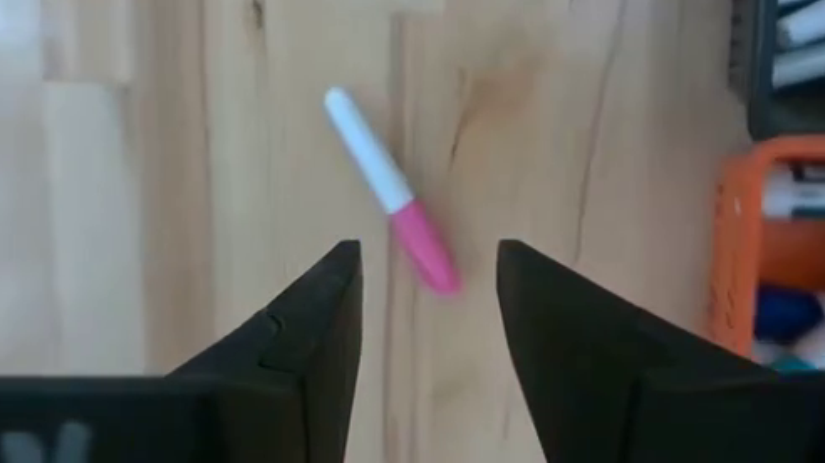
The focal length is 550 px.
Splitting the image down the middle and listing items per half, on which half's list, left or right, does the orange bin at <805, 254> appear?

right

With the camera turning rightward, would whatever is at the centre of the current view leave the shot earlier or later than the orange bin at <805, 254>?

earlier

